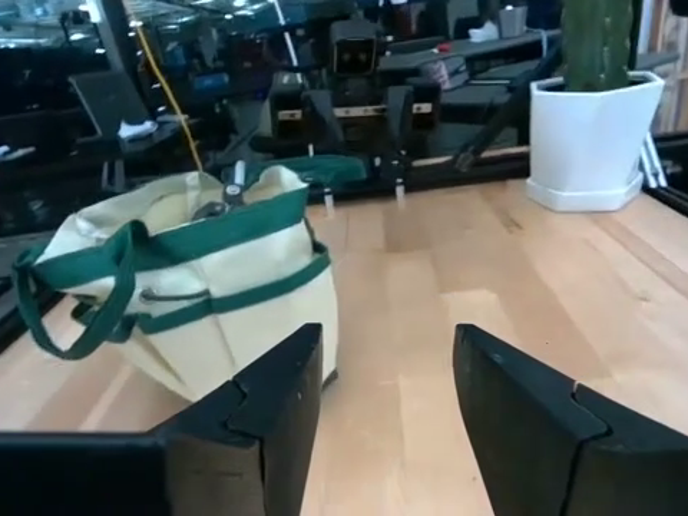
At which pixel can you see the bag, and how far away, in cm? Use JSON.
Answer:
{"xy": [191, 287], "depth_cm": 26.5}

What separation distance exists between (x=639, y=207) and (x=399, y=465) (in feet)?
1.529

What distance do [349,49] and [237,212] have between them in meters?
0.309

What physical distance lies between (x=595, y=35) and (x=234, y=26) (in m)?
3.372

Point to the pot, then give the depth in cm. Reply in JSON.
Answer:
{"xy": [594, 136], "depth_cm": 51.3}

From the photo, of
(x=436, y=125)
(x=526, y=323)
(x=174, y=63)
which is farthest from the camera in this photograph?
(x=174, y=63)

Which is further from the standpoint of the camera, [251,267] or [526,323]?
[526,323]

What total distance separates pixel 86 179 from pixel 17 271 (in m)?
3.788

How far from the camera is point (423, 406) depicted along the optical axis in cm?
31.3

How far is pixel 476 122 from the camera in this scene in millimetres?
1043

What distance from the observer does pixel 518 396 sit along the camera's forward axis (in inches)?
2.87

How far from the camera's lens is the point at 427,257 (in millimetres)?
514

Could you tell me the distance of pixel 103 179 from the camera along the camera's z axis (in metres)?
2.974

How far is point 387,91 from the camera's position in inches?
20.09

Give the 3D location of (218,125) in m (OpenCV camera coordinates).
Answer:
(-0.967, -1.022, 3.576)

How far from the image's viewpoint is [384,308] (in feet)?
1.416

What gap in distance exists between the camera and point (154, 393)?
14.36 inches

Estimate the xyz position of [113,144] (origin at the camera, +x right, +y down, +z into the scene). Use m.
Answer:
(-1.035, -0.513, 2.078)
